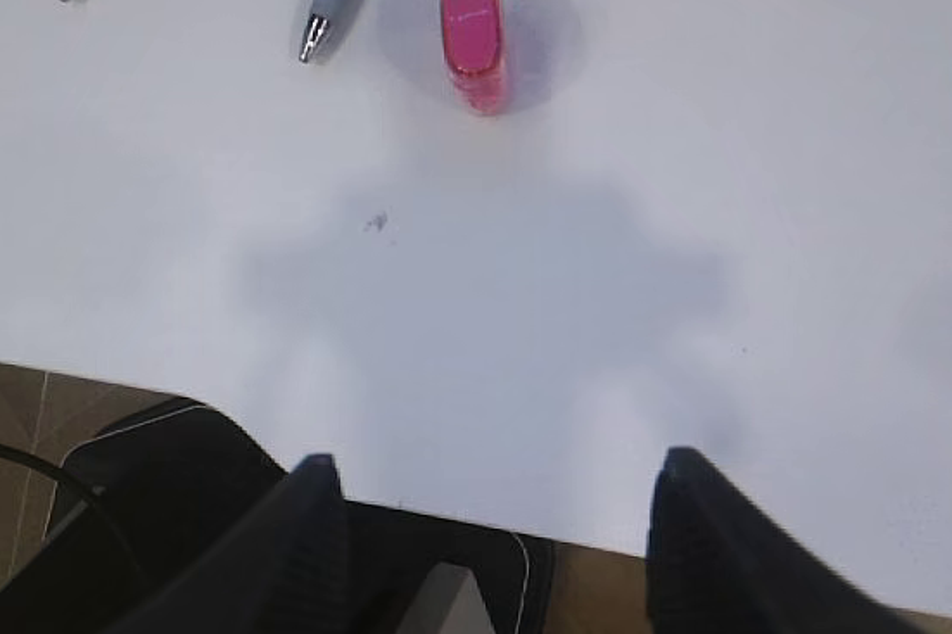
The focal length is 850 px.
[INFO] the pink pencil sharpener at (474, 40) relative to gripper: 0 inches to the left / 1 inch up / 7 inches forward.
